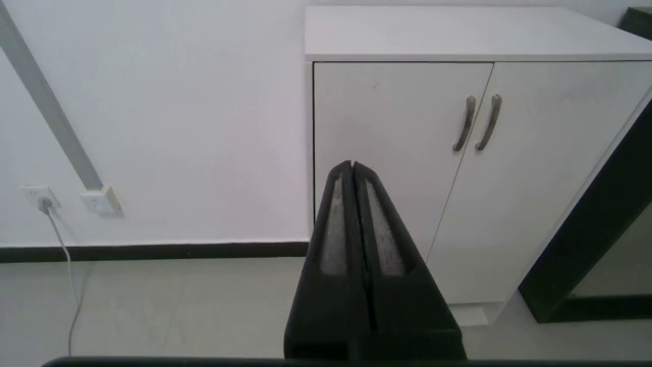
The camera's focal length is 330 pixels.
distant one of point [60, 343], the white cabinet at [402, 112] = point [60, 343]
